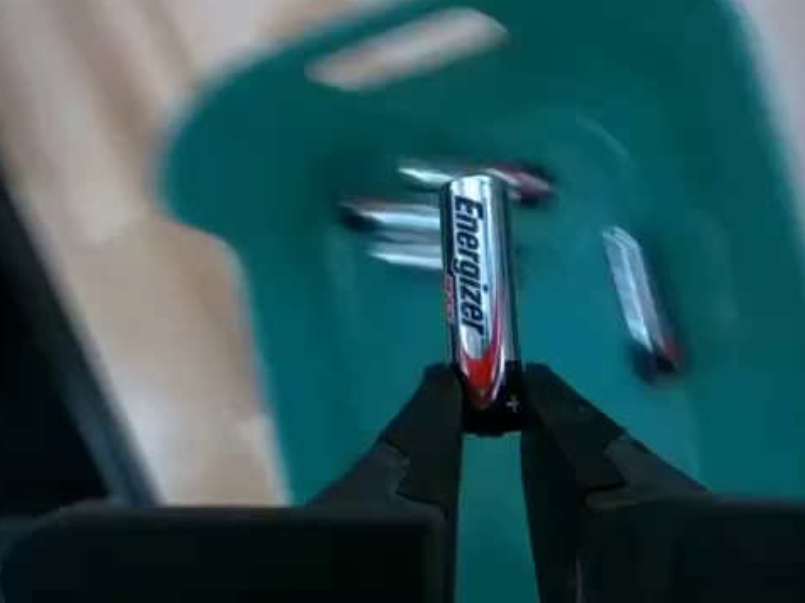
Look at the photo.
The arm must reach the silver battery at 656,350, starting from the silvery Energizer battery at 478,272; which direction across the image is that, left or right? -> Right
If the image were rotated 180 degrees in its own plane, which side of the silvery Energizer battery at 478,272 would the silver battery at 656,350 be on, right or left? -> Left
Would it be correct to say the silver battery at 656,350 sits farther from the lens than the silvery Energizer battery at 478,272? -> Yes
